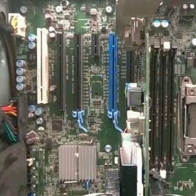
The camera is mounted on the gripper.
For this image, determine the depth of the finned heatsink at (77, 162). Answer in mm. Depth: 320mm.
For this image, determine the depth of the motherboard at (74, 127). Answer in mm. Depth: 322mm.
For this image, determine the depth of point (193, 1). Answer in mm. Depth: 299mm.
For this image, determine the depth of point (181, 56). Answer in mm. Depth: 307mm.
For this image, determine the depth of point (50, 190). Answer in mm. Depth: 330mm.
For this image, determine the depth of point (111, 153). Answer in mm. Depth: 322mm.
